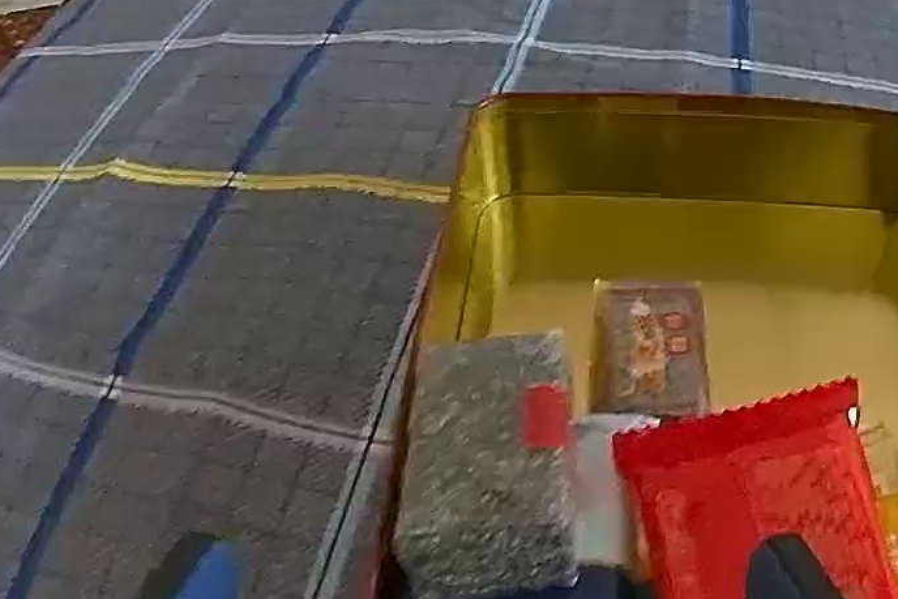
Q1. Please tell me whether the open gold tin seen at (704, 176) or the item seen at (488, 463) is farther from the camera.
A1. The open gold tin.

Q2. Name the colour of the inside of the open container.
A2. The inside of the container is gold.

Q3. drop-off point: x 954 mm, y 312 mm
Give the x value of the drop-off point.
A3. 954 mm

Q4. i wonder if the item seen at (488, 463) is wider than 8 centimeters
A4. No.

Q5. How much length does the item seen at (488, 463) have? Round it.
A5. 6 centimeters.

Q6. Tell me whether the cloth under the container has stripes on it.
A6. Yes, the cloth has stripes running across it.

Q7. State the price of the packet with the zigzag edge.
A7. Can't tell from the photo.

